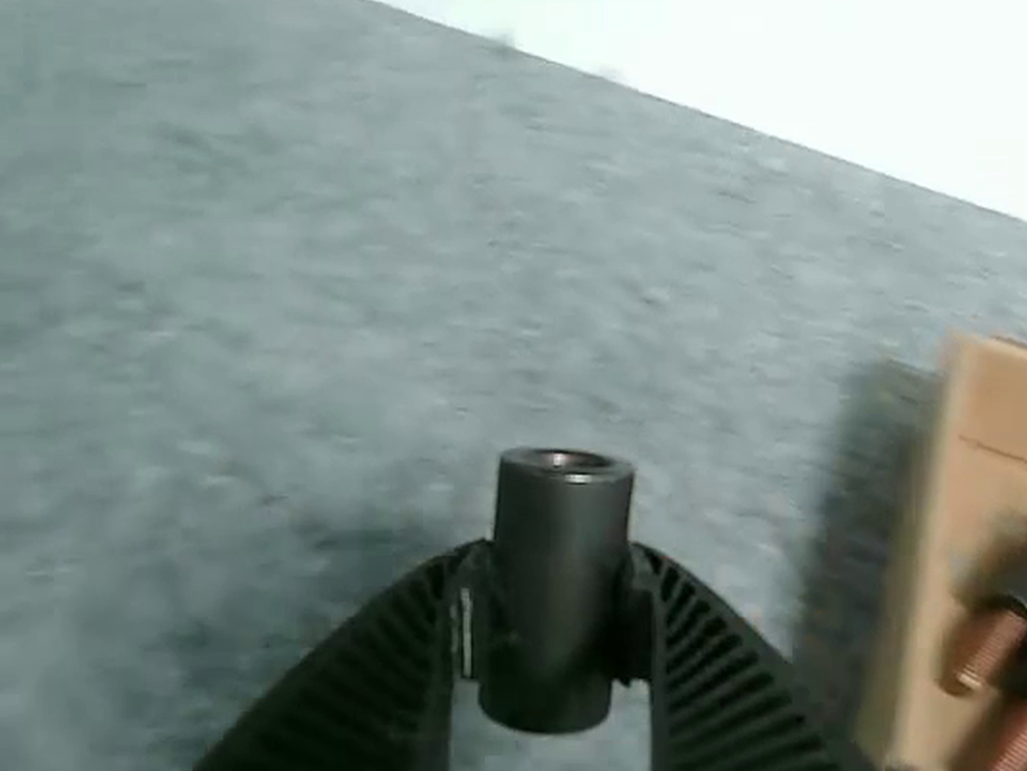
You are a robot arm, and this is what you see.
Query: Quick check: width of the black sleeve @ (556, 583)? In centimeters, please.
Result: It's about 1.8 centimeters across.
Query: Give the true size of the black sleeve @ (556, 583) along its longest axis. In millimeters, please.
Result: Roughly 40 millimeters.
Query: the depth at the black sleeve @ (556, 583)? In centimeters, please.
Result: It's about 11.8 centimeters away.
